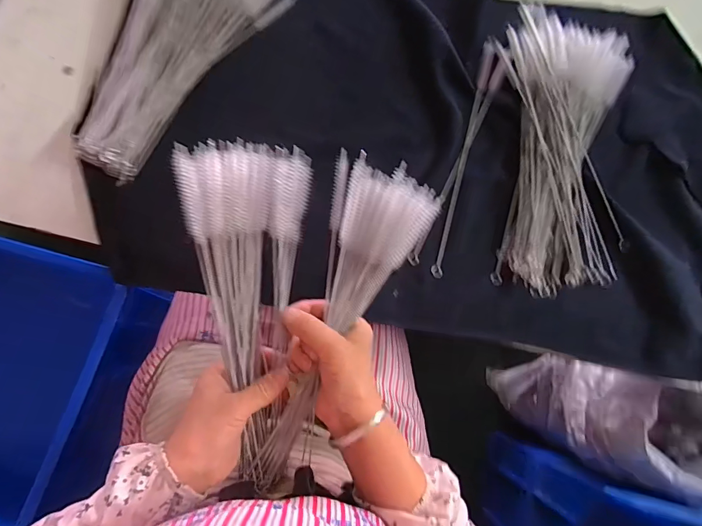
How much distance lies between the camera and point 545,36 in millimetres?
458

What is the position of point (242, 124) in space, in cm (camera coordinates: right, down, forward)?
(-13.1, -16.8, 47.1)

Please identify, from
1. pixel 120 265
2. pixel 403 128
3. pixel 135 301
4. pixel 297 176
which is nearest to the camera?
pixel 297 176

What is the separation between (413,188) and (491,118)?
224mm

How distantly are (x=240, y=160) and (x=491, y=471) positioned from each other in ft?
3.168

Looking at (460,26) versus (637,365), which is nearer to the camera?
(637,365)

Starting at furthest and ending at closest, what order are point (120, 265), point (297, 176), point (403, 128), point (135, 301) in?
point (135, 301) > point (403, 128) > point (120, 265) > point (297, 176)

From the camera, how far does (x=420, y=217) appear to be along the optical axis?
32.0 cm

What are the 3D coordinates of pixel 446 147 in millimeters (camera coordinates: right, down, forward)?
(112, -136, 459)

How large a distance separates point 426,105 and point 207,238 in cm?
31.3

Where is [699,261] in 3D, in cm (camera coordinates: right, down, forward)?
(42.2, -0.2, 47.1)

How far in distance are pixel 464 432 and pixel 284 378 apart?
0.838 metres

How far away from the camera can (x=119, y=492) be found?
11.24 inches

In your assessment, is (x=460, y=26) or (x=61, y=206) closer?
(x=61, y=206)

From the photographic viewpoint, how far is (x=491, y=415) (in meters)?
1.055

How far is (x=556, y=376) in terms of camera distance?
921 mm

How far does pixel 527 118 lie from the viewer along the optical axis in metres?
0.458

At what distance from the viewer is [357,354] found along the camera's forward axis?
32.8 cm

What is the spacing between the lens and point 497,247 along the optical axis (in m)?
0.447

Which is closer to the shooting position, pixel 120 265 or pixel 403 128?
pixel 120 265

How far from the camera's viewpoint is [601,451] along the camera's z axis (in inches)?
27.59

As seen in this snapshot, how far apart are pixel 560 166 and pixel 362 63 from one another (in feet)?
0.877

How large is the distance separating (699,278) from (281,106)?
0.543 m
